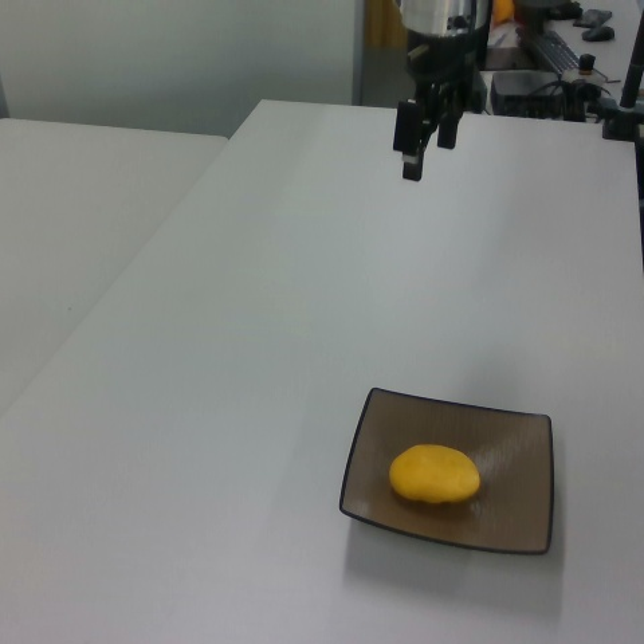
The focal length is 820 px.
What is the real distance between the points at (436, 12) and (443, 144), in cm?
20.9
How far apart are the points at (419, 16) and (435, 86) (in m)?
0.079
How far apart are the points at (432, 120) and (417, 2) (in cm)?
13.3
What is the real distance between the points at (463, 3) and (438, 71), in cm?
7.6
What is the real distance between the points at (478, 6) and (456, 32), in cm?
3.3
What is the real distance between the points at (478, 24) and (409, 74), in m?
0.088
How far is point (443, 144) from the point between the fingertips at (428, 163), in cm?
4.4
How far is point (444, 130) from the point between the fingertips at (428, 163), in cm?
5.0
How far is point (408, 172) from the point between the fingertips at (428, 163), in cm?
5.5
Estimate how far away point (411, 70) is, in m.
0.909
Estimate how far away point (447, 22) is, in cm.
84.8
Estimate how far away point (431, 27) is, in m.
0.857
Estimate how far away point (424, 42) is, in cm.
88.3
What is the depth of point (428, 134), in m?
0.930
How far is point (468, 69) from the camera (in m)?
0.897
